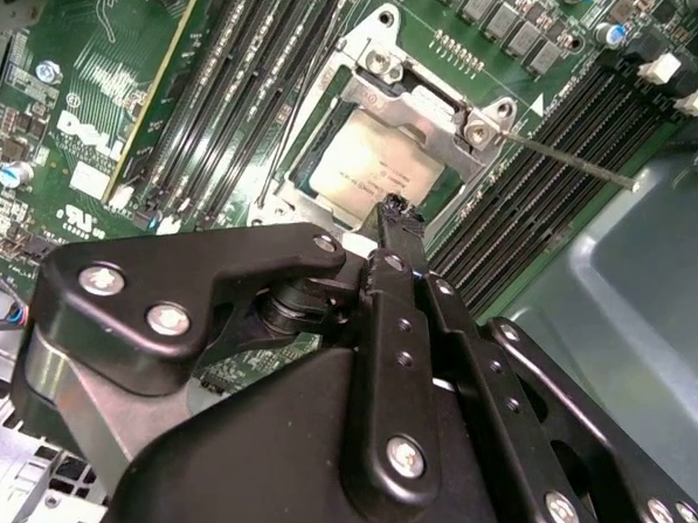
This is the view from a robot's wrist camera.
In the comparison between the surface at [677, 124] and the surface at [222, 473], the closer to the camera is the surface at [222, 473].
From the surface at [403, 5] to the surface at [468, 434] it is 14.2 cm.
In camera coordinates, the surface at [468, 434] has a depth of 8.4 cm.
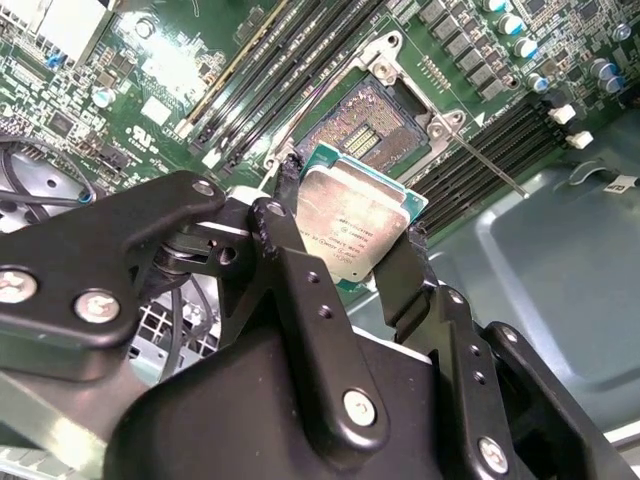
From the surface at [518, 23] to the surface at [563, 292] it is 12.9 cm.
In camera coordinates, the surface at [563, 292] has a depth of 18.6 cm.
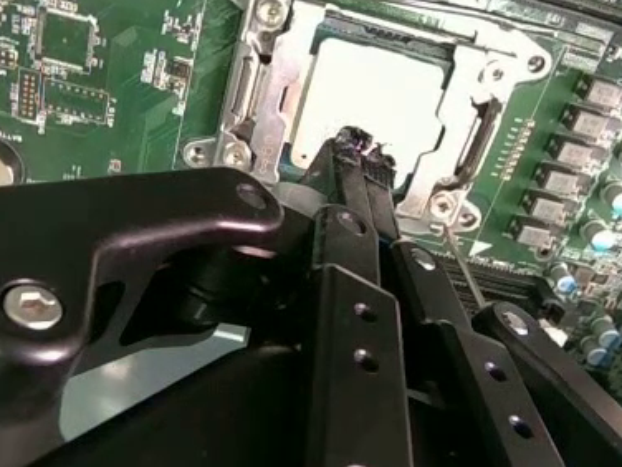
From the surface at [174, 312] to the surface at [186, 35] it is 11.3 cm.
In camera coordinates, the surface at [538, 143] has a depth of 21.3 cm.
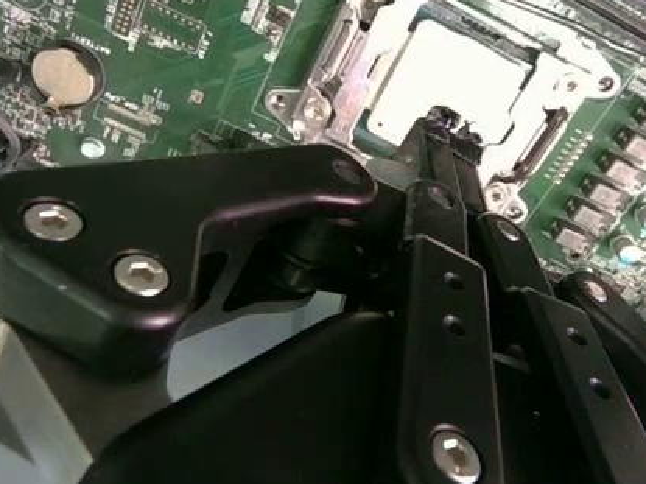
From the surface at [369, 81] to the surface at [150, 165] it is 11.6 cm.
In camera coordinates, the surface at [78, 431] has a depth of 6.7 cm.
